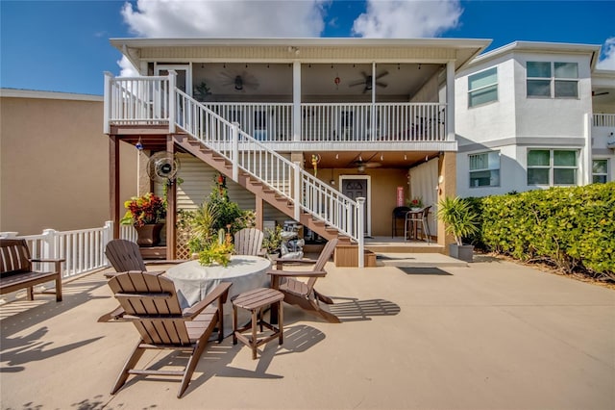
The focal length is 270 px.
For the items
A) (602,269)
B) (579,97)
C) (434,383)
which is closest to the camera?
(434,383)

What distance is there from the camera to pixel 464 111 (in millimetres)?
10164

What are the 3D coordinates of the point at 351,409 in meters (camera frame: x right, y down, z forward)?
(0.31, 1.43, 1.91)

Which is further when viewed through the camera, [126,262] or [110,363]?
[126,262]

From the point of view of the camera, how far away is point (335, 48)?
735 cm

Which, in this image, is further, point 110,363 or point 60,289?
point 60,289

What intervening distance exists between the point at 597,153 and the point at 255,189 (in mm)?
12078

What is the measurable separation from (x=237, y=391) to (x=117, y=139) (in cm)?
670

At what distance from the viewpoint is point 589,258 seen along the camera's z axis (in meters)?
5.10

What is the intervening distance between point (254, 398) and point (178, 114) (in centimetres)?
679

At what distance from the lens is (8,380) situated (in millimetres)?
2242

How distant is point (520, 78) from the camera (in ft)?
29.9

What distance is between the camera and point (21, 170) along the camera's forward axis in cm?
898

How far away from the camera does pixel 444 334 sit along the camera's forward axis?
3041 millimetres

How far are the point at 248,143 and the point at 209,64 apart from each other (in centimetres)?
330

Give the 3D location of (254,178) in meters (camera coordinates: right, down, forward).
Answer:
(-1.34, -0.67, 6.86)

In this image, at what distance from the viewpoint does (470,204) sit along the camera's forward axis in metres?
8.35

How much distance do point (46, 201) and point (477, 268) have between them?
13.2 m

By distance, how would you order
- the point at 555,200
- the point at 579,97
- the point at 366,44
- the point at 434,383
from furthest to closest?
the point at 579,97
the point at 366,44
the point at 555,200
the point at 434,383

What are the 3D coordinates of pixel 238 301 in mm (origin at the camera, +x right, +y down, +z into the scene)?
(-674, 947, 2672)

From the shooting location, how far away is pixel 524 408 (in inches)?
75.5

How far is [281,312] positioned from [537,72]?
38.4 feet

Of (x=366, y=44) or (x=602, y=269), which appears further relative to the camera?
(x=366, y=44)
